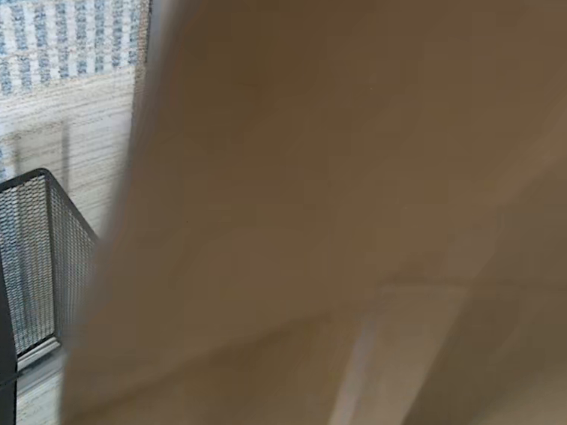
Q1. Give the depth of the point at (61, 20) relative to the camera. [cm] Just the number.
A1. 32.9

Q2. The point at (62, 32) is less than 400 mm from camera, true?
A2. yep

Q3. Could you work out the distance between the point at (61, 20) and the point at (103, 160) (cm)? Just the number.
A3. 15.3

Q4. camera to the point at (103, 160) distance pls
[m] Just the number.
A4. 0.460

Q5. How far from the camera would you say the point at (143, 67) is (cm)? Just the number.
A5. 40.5

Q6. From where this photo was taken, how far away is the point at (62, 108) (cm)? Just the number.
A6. 38.6

